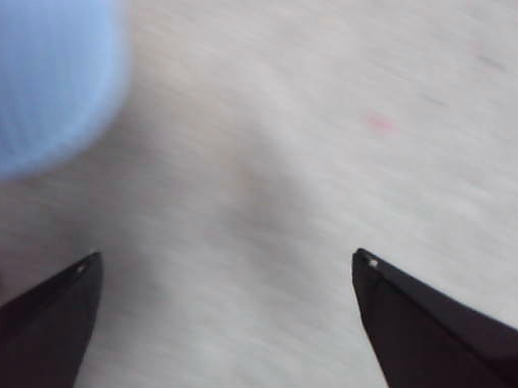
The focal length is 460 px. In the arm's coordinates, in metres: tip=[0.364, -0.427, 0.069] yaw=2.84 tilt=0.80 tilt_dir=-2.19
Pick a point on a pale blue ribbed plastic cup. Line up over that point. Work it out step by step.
Pale blue ribbed plastic cup: pixel (11, 75)
Spot straight below the gripper: (190, 289)
Offset right in the picture ~ -0.063 m
Offset up in the picture ~ 0.045 m
Picture right, in the arm's axes = (cos(yaw), sin(yaw)) = (cos(2.84), sin(2.84)) = (-0.955, 0.297)
Picture up, in the arm's axes = (-sin(yaw), cos(yaw)) = (-0.297, -0.955)
Move = offset right * picture right + offset up * picture up = -0.063 * (-0.955, 0.297) + 0.045 * (-0.297, -0.955) = (0.047, -0.062) m
Goal = tip + move = (0.364, -0.427) + (0.047, -0.062) = (0.411, -0.489) m
Distance to move = sqrt(0.047**2 + (-0.062)**2) = 0.078 m
Already lined up (within 0.02 m)? 0.078 >= 0.02, so no
